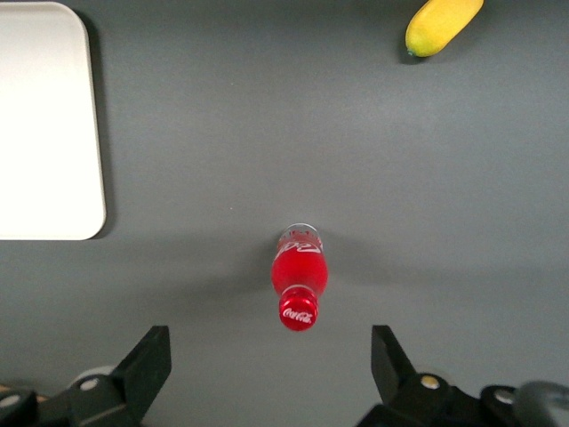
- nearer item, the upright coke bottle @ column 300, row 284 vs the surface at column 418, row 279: The upright coke bottle @ column 300, row 284.
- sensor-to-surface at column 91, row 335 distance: 44cm.
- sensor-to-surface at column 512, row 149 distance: 39cm.
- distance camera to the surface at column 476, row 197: 40cm.
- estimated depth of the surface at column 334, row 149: 40cm.
